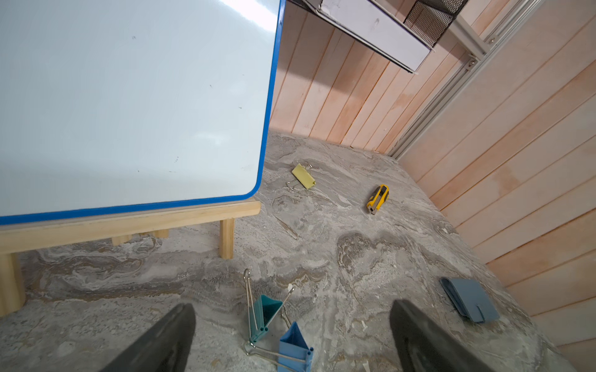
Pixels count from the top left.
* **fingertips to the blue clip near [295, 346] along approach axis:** 2.2 inches.
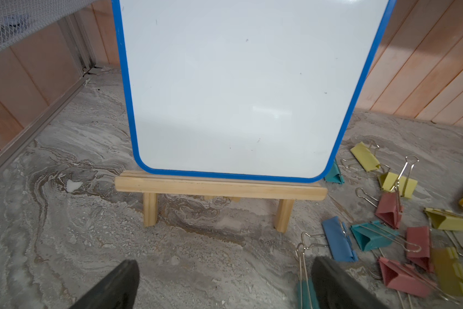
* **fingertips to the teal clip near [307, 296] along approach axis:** 2.1 inches.
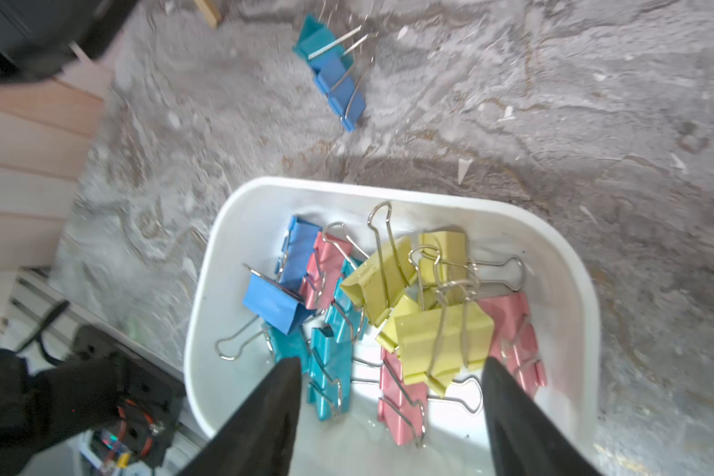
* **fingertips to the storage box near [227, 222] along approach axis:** 5.3 inches.
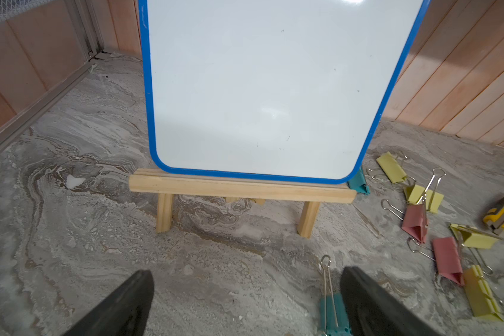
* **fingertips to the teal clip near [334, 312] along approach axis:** 1.9 inches.
